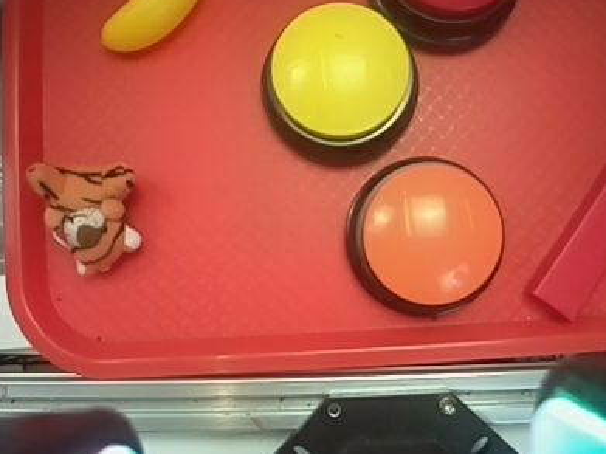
* **the red tray at <250, 323> to the orange button at <430, 234> straight line:** 0.115m.
* **the red block at <592, 237> camera range:** 0.281m.
* **camera-to-pixel <278, 275> distance:** 0.300m.
* **camera depth of the red tray at <250, 323>:** 0.299m.
